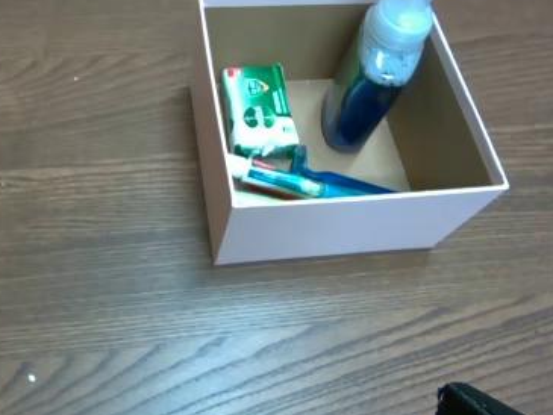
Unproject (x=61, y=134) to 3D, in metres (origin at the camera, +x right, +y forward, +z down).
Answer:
(-0.188, 0.410, -0.065)

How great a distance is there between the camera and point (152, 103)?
0.44 meters

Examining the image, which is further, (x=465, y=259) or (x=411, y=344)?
(x=465, y=259)

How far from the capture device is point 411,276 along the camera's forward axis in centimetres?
41.8

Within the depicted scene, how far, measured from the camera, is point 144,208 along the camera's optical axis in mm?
394

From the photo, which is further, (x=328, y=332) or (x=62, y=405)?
(x=328, y=332)

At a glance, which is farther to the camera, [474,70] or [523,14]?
[523,14]

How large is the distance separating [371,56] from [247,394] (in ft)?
0.86

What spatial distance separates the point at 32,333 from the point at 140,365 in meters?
0.08

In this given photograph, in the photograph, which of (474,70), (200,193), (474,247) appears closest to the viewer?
(200,193)

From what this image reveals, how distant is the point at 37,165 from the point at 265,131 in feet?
0.64

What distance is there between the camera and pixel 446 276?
0.42 meters

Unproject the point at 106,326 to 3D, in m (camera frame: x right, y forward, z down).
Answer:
(-0.124, 0.343, 0.087)

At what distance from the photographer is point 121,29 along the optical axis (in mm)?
479

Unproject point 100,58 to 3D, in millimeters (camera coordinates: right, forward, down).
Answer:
(-169, 457, -144)

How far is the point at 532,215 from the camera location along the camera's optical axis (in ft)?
1.55

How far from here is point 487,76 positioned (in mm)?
545

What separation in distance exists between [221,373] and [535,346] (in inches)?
9.71

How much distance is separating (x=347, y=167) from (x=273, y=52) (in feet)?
0.40

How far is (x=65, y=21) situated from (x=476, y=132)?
385mm

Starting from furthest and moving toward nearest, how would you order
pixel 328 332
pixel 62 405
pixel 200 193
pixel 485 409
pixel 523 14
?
pixel 523 14 → pixel 200 193 → pixel 328 332 → pixel 62 405 → pixel 485 409

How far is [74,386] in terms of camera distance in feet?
1.05

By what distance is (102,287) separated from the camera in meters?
0.36
